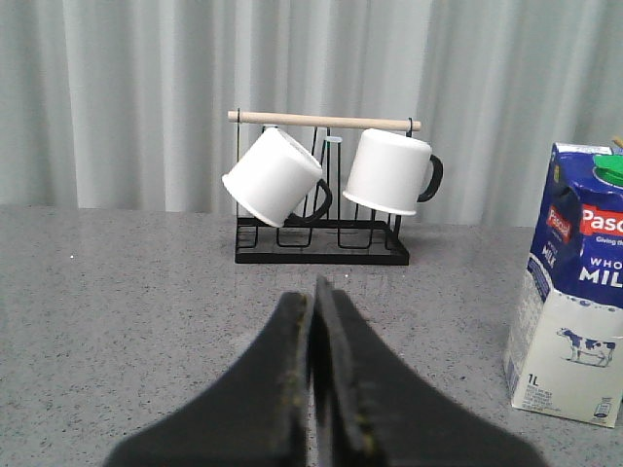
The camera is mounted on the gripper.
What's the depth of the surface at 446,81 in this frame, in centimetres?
75.5 centimetres
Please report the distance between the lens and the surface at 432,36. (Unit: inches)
27.5 inches
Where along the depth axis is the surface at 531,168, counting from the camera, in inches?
31.2 inches
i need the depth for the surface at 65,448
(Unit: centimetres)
31.9 centimetres
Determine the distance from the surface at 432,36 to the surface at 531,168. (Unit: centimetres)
27.9 centimetres
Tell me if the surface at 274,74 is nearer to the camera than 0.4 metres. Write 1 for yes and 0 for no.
0
